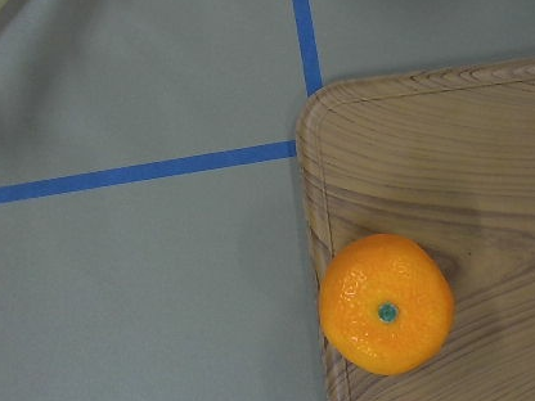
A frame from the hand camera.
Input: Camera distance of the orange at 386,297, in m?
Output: 0.295 m.
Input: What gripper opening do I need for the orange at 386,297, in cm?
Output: 6.8 cm.
